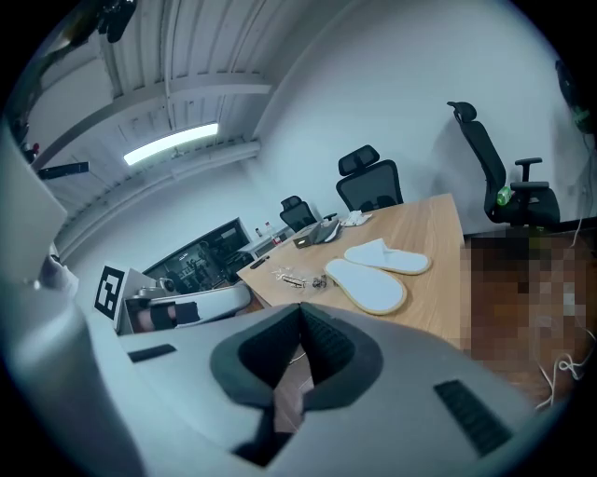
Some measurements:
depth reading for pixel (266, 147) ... 2.47 meters
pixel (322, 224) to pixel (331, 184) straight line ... 1.19 meters
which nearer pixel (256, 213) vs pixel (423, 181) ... pixel (423, 181)
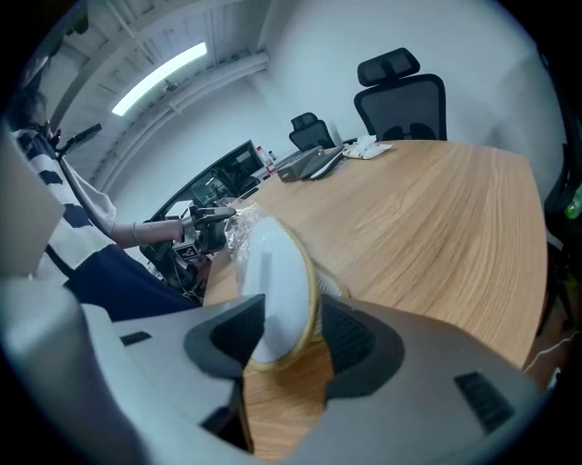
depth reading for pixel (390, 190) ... 0.23 meters
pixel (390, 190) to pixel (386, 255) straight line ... 0.16 meters
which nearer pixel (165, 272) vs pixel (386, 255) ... pixel (386, 255)
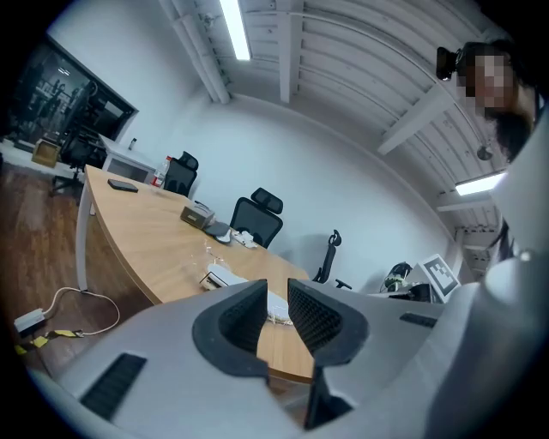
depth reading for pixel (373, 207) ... 1.71 meters
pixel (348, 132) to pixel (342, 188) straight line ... 0.94 meters
